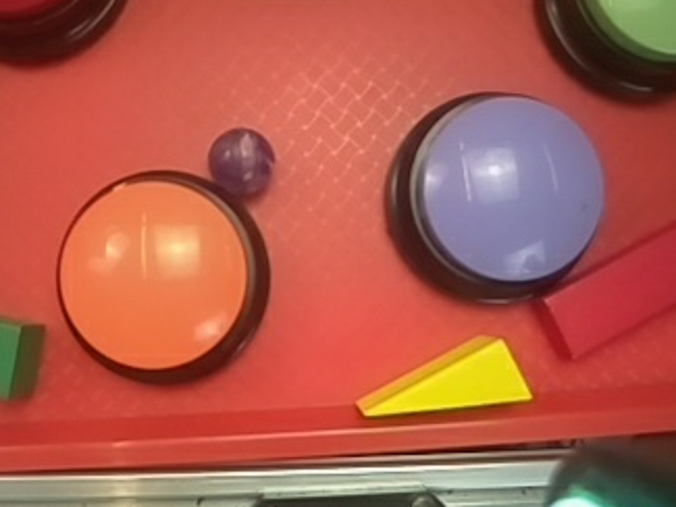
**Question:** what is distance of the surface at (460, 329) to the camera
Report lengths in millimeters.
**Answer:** 288 millimeters

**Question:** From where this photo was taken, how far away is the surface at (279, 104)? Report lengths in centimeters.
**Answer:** 29.3 centimeters

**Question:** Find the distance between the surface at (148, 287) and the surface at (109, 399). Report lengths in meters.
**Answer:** 0.059 meters

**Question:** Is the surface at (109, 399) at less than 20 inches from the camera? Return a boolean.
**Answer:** True

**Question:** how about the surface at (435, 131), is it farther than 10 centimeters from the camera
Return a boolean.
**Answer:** True

